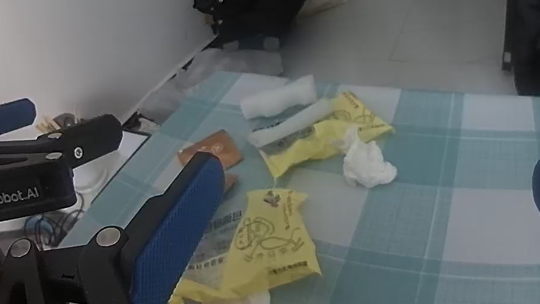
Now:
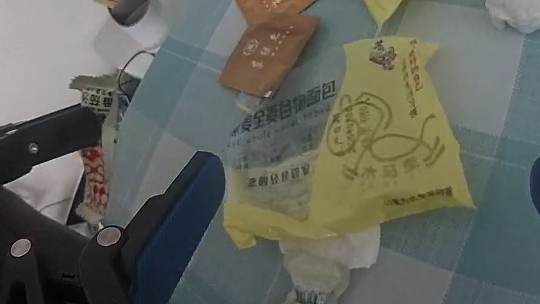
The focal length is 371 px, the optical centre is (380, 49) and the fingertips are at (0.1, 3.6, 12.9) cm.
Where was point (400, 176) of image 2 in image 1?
[277, 256]
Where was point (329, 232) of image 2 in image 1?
[234, 294]
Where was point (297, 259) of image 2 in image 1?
out of view
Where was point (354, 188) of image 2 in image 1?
[250, 265]
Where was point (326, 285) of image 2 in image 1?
out of view
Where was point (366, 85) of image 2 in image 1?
[260, 213]
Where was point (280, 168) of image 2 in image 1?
[203, 261]
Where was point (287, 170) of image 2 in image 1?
[208, 262]
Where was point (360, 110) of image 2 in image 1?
[255, 225]
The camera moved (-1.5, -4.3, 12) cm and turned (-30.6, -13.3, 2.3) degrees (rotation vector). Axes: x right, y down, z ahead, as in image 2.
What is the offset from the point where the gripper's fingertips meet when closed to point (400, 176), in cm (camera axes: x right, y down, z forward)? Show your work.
In image 1: (277, 256)
Lens distortion: too large to triangulate
Estimated depth ≈ 14.2 cm
Right of the camera ≈ 0.8 cm
Down from the camera ≈ 5.1 cm
Offset = (right, down, depth) - fingertips = (0.8, 5.1, 14.2) - (0.1, 3.6, 12.9) = (0.7, 1.5, 1.3) cm
Would the fingertips close on that exact spot? maybe
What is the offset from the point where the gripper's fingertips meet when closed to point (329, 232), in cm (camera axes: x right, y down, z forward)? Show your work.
In image 1: (234, 294)
Lens distortion: too large to triangulate
Estimated depth ≈ 14.9 cm
Right of the camera ≈ -2.3 cm
Down from the camera ≈ 8.1 cm
Offset = (right, down, depth) - fingertips = (-2.3, 8.1, 14.9) - (0.1, 3.6, 12.9) = (-2.4, 4.5, 2.0) cm
Would the fingertips close on that exact spot? no
